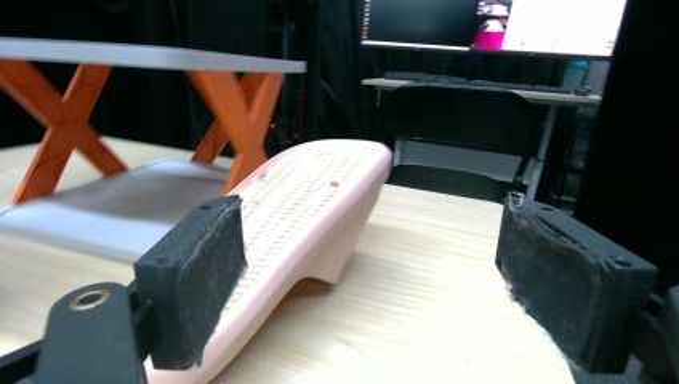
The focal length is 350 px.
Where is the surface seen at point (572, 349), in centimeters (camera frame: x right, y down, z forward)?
(4.7, 3.2, 7.0)

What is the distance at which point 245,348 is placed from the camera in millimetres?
218

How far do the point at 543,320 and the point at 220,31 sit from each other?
71.76 inches

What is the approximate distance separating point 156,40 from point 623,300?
1.808 meters

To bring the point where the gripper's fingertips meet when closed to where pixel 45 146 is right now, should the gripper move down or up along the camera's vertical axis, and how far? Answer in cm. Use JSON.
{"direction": "up", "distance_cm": 5.6}

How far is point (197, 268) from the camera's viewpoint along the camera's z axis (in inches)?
2.81

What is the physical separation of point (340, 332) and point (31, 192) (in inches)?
14.75

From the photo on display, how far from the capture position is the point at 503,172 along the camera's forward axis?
1.755m

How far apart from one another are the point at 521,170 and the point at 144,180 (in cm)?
96.8

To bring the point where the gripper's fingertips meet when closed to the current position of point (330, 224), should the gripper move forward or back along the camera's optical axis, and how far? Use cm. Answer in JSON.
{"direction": "forward", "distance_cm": 12.6}

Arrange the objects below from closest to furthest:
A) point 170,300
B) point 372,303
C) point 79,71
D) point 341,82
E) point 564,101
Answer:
point 170,300
point 372,303
point 79,71
point 564,101
point 341,82

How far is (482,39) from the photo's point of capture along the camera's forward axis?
1.689 m

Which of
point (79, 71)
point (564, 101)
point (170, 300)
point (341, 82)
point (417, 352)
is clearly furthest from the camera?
point (341, 82)

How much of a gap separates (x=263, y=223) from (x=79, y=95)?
1.063 ft

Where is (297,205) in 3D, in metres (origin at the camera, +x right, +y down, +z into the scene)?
(-0.030, 0.010, 0.249)

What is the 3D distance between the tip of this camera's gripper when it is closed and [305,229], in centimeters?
12.2

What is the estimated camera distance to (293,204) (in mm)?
250

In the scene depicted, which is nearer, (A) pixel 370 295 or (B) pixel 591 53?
(A) pixel 370 295

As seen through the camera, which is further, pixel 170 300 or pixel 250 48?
pixel 250 48

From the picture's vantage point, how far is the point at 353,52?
2001mm

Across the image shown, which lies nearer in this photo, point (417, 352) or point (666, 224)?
point (417, 352)

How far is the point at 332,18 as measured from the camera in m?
1.876

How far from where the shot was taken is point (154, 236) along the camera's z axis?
32.0cm

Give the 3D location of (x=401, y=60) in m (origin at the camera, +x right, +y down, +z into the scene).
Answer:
(0.352, -0.745, 1.966)

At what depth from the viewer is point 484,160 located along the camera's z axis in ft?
5.877

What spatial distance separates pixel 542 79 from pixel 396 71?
757 mm

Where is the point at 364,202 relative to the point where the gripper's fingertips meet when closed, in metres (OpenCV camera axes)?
(0.011, 0.002, 0.158)
